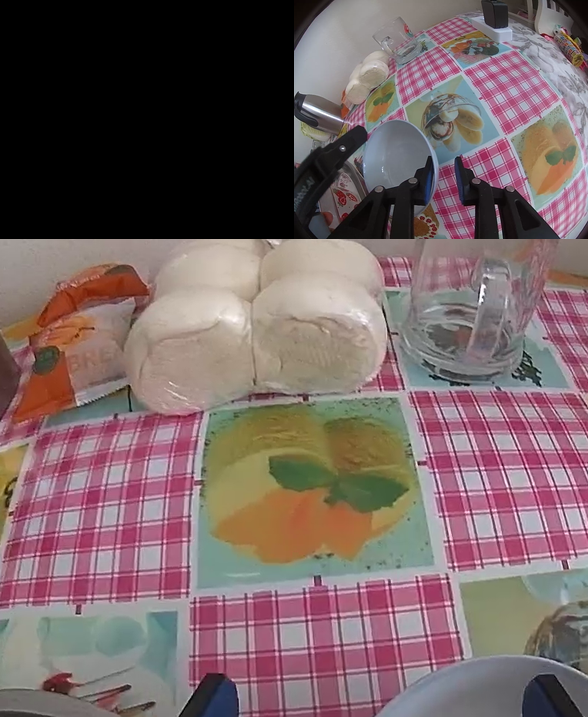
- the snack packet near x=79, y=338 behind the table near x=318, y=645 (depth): 8.7 cm.
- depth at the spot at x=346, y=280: 24.3 cm.
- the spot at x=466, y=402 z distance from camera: 27.3 cm.
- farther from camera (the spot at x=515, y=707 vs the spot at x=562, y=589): The spot at x=562, y=589.
